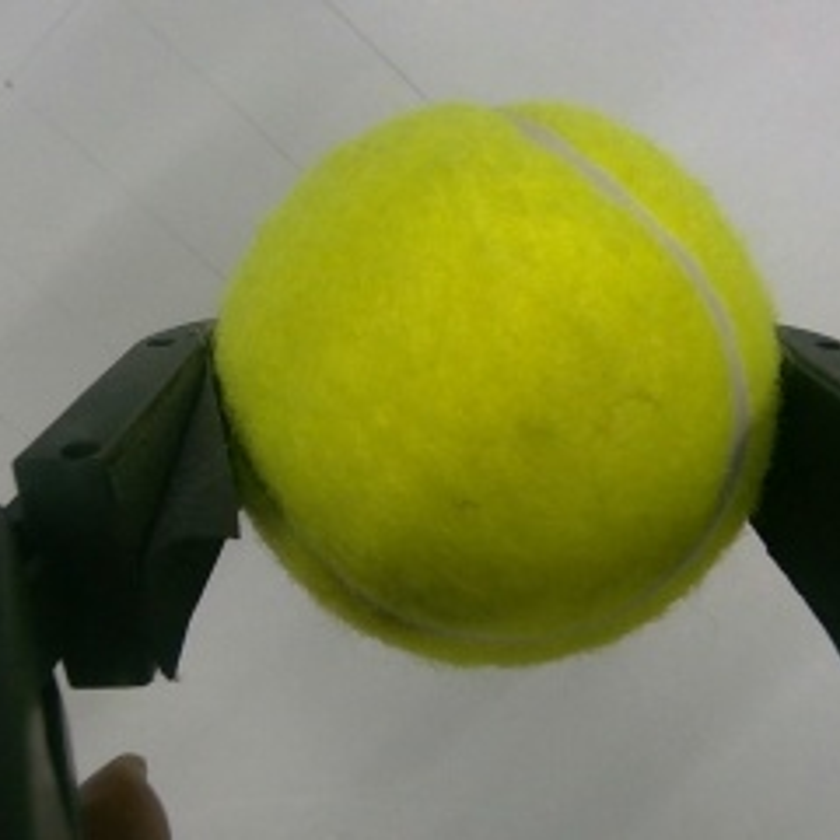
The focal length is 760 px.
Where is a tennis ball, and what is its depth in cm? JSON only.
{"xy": [495, 341], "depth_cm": 7.5}
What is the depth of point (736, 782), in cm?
21.2
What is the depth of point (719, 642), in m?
0.204
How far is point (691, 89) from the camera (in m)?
0.177
